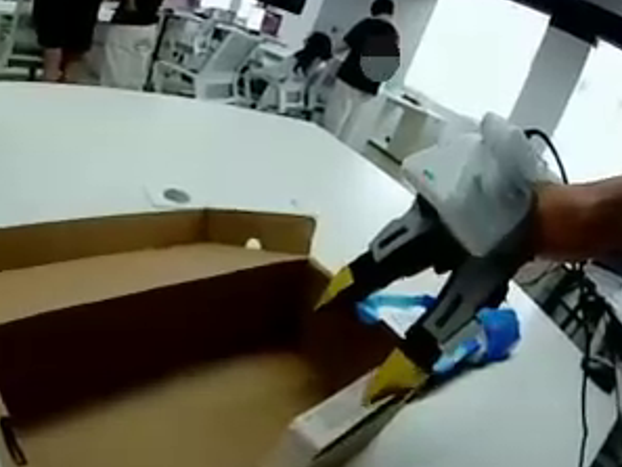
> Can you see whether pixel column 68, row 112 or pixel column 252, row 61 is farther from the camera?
pixel column 252, row 61
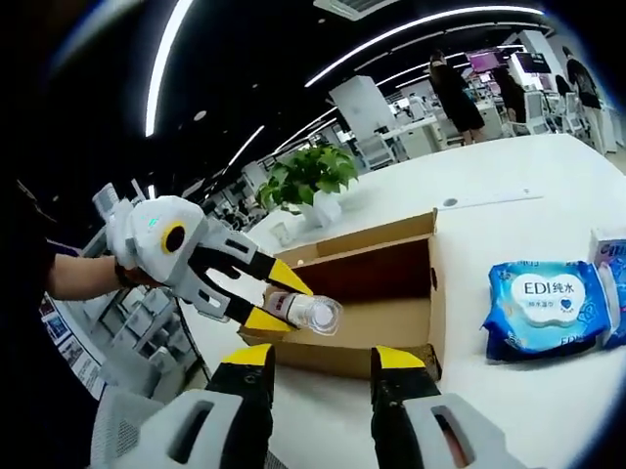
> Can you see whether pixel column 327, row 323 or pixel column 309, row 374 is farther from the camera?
pixel column 309, row 374
